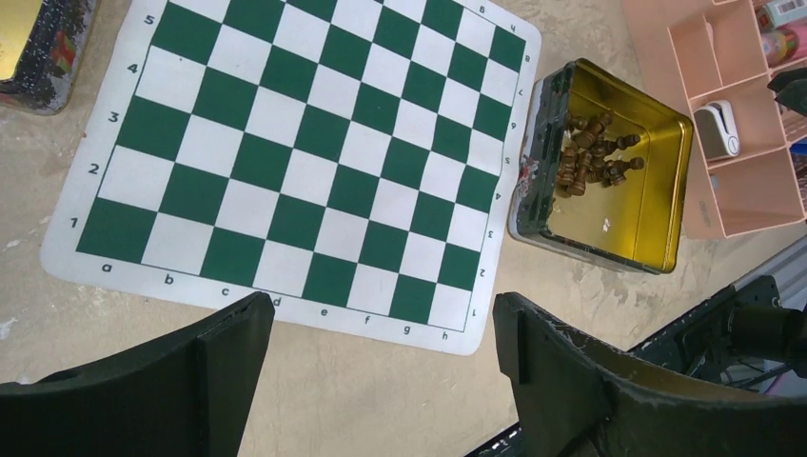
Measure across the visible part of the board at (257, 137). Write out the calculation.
Real size ≈ 33.5 cm
Edges: (95, 107), (513, 185)
Apparent size = √((513 - 95)² + (185 - 107)²) = 425 px
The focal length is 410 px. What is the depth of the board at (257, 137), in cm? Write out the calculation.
Distance from the camera = focal length × real size / apparent size = 410 × 33.5 / 425 = 32.3 cm
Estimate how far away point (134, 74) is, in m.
0.278
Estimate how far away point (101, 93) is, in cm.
27.0
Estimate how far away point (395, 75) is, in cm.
35.4
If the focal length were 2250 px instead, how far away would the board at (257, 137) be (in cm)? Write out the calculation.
Distance from the camera = focal length × real size / apparent size = 2250 × 33.5 / 425 = 177.4 cm
